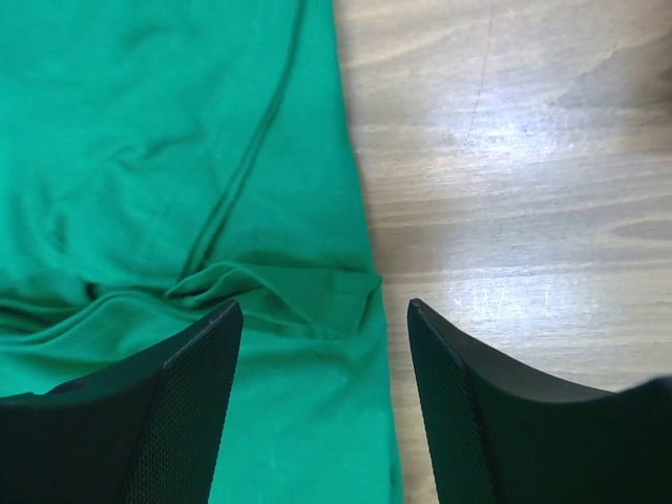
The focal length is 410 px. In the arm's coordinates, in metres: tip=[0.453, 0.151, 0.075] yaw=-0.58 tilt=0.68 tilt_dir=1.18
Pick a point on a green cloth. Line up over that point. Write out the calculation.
Green cloth: at (179, 168)
Where the gripper would land: (342, 270)
Gap right in the image ≈ -0.082 m
Gap up in the image ≈ 0.050 m
Image right, in the arm's axes = (cos(yaw), sin(yaw)) = (cos(-0.58), sin(-0.58)) = (0.836, -0.548)
Image up, in the arm's axes = (-sin(yaw), cos(yaw)) = (0.548, 0.836)
Move = gap right * image right + gap up * image up = -0.082 * (0.836, -0.548) + 0.050 * (0.548, 0.836) = (-0.041, 0.087) m
Target = tip + move = (0.453, 0.151) + (-0.041, 0.087) = (0.412, 0.238) m
Length of the move = sqrt((-0.041)^2 + 0.087^2) = 0.096 m
Already lined up (within 0.02 m)? 0.096 >= 0.02, so no
